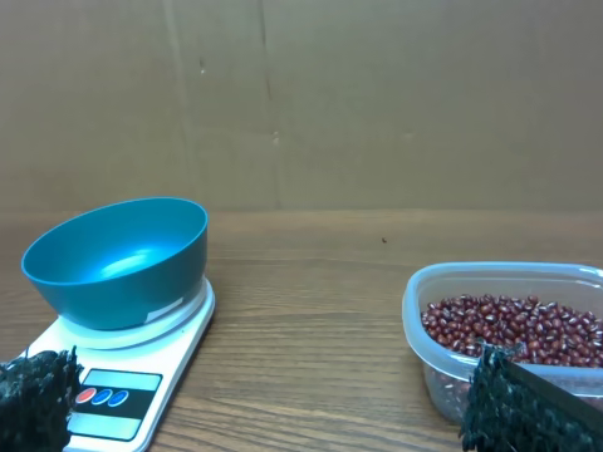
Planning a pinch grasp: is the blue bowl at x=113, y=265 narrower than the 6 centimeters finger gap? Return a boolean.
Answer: false
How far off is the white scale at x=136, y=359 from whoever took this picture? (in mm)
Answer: The distance between the lens and the white scale at x=136, y=359 is 340 millimeters.
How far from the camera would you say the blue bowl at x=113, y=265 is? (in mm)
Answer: Seen from the camera, the blue bowl at x=113, y=265 lies at a depth of 441 millimeters.
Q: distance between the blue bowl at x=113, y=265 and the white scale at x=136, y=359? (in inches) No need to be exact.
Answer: As the crow flies, the blue bowl at x=113, y=265 to the white scale at x=136, y=359 is 5 inches.
